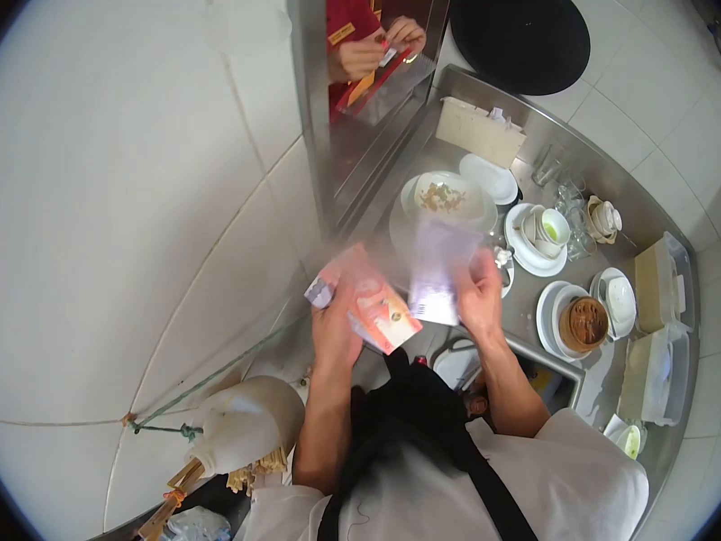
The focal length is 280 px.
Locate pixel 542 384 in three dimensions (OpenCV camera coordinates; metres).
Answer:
(0.710, 0.457, 0.859)

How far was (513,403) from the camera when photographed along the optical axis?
0.319 meters

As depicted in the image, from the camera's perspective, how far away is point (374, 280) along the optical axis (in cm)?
34.8

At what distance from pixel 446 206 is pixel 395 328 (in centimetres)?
32.7

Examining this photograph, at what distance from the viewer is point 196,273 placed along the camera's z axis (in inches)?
9.14

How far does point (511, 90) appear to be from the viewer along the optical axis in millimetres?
631

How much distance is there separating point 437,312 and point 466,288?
56 millimetres

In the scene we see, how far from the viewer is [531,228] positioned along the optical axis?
63.7 cm

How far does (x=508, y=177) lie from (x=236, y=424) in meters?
0.878

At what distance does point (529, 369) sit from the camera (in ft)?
2.926

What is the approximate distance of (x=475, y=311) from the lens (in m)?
0.332

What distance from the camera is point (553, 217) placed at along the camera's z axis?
2.100 feet

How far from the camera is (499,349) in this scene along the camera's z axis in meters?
0.324

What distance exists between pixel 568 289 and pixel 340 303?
642 millimetres

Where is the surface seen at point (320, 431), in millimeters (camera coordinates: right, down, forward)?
(-58, 226, 341)

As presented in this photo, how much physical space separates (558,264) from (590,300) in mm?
148

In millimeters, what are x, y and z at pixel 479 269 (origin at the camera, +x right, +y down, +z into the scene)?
(160, -1, 352)
